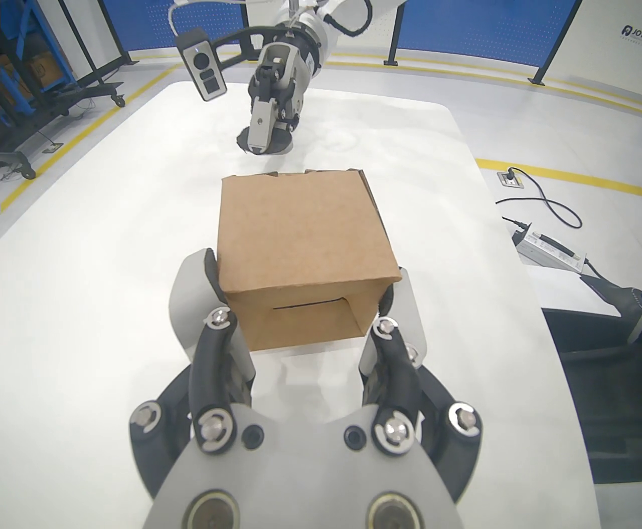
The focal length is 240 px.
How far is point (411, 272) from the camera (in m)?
0.24
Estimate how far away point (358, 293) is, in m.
0.11
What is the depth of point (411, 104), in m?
0.47
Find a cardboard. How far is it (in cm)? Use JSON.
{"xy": [308, 265], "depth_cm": 10.2}
